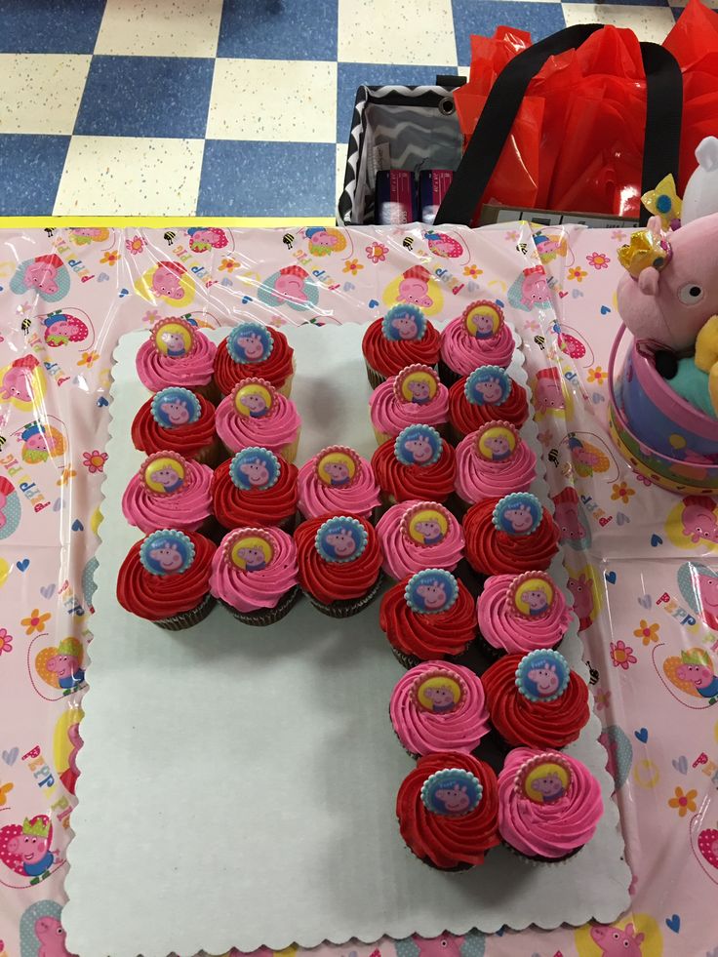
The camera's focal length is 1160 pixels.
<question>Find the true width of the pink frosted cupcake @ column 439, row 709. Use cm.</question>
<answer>Somewhere near 6.8 centimeters.</answer>
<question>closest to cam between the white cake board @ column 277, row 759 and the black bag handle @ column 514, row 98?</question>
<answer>The white cake board, it seems.</answer>
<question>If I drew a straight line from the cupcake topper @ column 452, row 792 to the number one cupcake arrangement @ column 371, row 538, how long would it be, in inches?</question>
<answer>Roughly 8.0 inches in a straight line.</answer>
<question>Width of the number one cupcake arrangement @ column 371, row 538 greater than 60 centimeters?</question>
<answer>no</answer>
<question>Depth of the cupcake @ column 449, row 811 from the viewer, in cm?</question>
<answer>Looks like 76.3 centimeters.</answer>
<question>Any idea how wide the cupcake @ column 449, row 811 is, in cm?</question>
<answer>My estimate is 6.7 centimeters.</answer>
